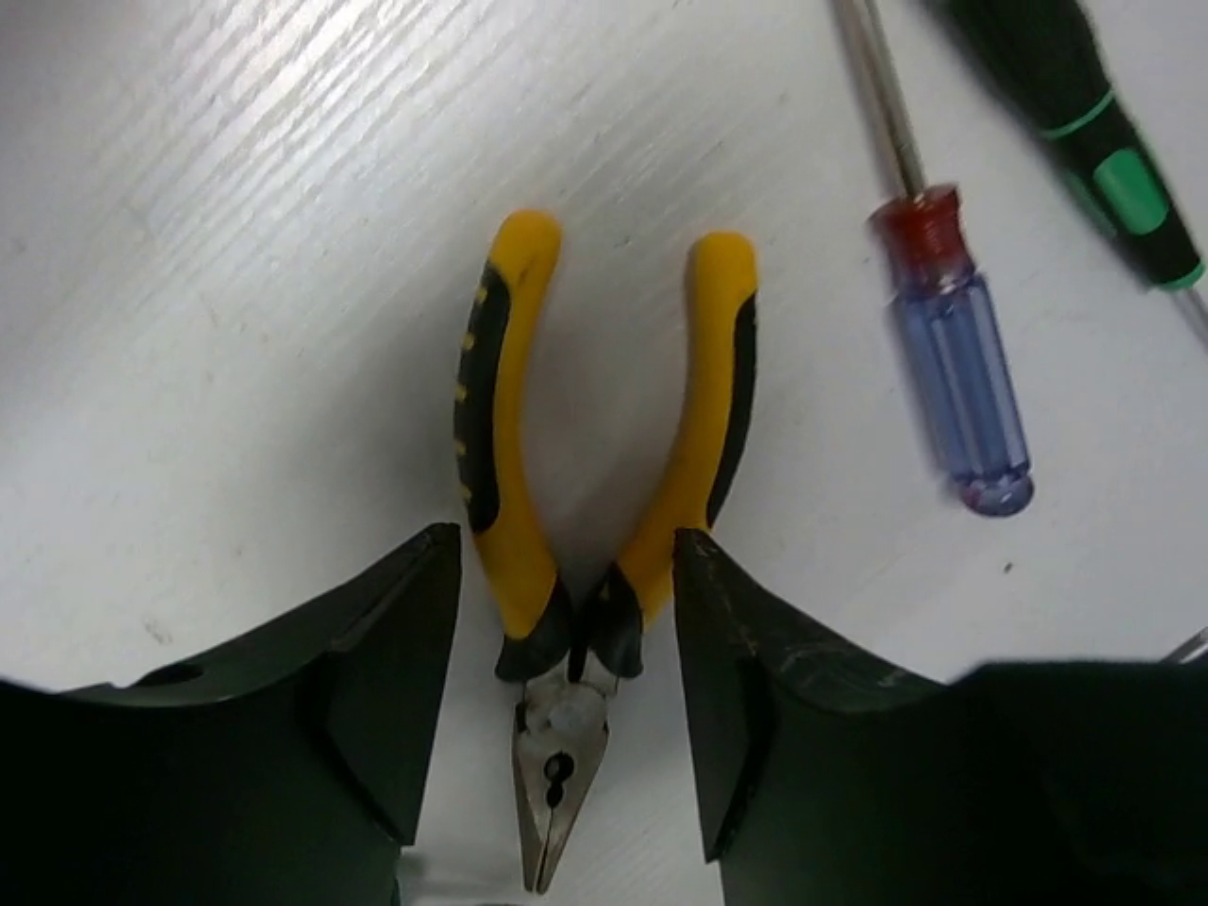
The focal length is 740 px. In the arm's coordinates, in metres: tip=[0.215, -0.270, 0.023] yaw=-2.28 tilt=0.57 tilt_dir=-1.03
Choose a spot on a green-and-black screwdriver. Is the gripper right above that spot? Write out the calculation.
Green-and-black screwdriver: at (1039, 48)
Where the gripper would land: (554, 520)
Gap right in the picture ≈ 0.085 m
Gap up in the picture ≈ 0.090 m
Picture right, in the arm's axes = (cos(yaw), sin(yaw)) = (cos(-2.28), sin(-2.28)) = (-0.651, -0.759)
Picture up, in the arm's axes = (-sin(yaw), cos(yaw)) = (0.759, -0.651)
Move = gap right × picture right + gap up × picture up = 0.085 × (-0.651, -0.759) + 0.090 × (0.759, -0.651) = (0.013, -0.123) m
Goal = tip + move = (0.215, -0.270) + (0.013, -0.123) = (0.228, -0.393) m
Length of the move = √(0.013² + (-0.123)²) = 0.124 m
Lined up (within 0.02 m)? 0.124 ≥ 0.02, so no
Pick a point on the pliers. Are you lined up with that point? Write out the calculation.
Pliers: at (572, 652)
Where the gripper would land: (554, 520)
Gap right in the picture ≈ 0.003 m
Gap up in the picture ≈ -0.029 m
Picture right, in the arm's axes = (cos(yaw), sin(yaw)) = (cos(-2.28), sin(-2.28)) = (-0.651, -0.759)
Picture up, in the arm's axes = (-sin(yaw), cos(yaw)) = (0.759, -0.651)
Move = gap right × picture right + gap up × picture up = 0.003 × (-0.651, -0.759) + (-0.029) × (0.759, -0.651) = (-0.024, 0.017) m
Goal = tip + move = (0.215, -0.270) + (-0.024, 0.017) = (0.191, -0.253) m
Length of the move = √((-0.024)² + 0.017²) = 0.029 m
Lined up (within 0.02 m)? 0.029 ≥ 0.02, so no
